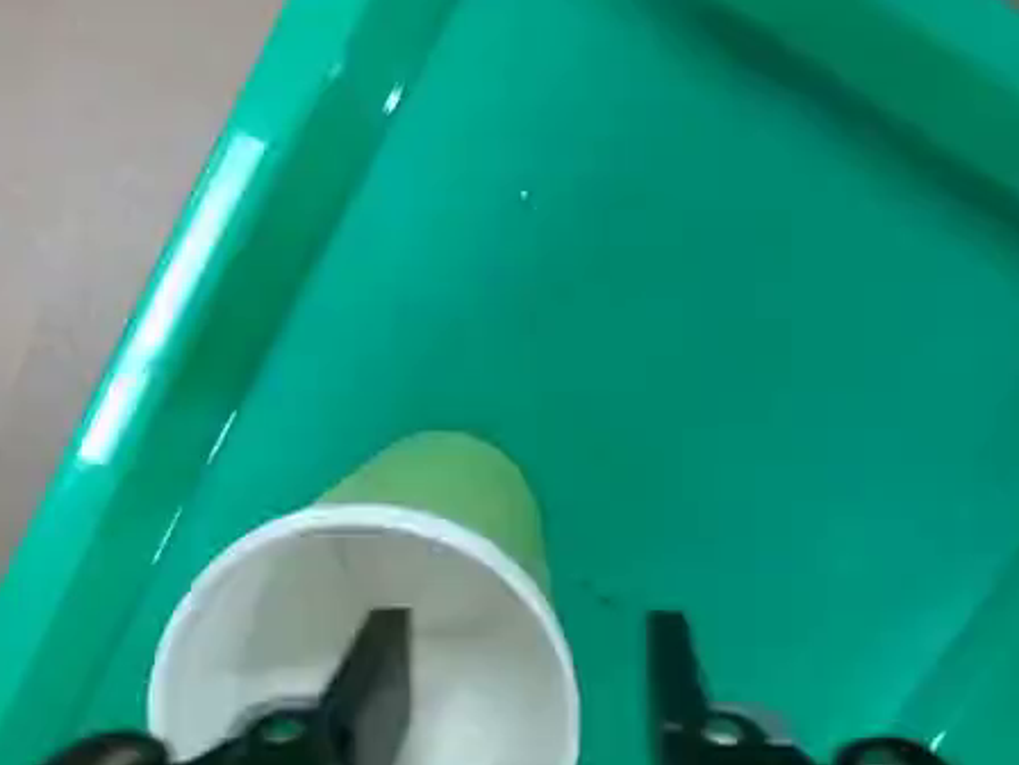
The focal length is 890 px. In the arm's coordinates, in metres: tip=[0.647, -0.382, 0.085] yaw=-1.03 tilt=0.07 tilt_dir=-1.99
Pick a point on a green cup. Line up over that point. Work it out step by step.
Green cup: pixel (478, 720)
Where the gripper would land: (530, 654)
Gap right in the picture ~ -0.011 m
Gap up in the picture ~ -0.018 m
Picture right, in the arm's axes = (cos(yaw), sin(yaw)) = (cos(-1.03), sin(-1.03)) = (0.515, -0.857)
Picture up, in the arm's axes = (-sin(yaw), cos(yaw)) = (0.857, 0.515)
Move = gap right * picture right + gap up * picture up = -0.011 * (0.515, -0.857) + (-0.018) * (0.857, 0.515) = (-0.021, 0.000) m
Target = tip + move = (0.647, -0.382) + (-0.021, 0.000) = (0.626, -0.382) m
Distance to move = sqrt((-0.021)**2 + 0.000**2) = 0.021 m
Lined up before the move (within 0.02 m)? 0.021 >= 0.02, so no
